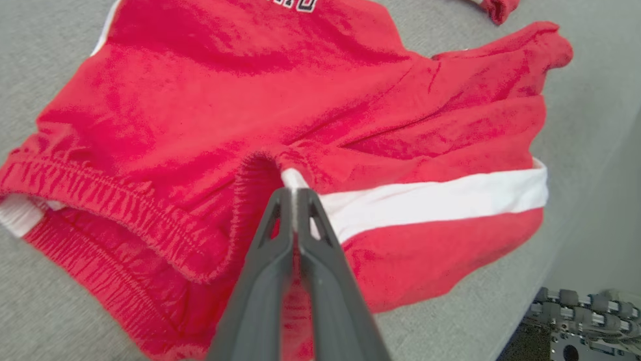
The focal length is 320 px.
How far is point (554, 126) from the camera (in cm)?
24.8
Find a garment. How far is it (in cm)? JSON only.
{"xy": [248, 90], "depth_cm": 19.7}
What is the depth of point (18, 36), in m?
0.195
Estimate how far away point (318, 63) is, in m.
0.203
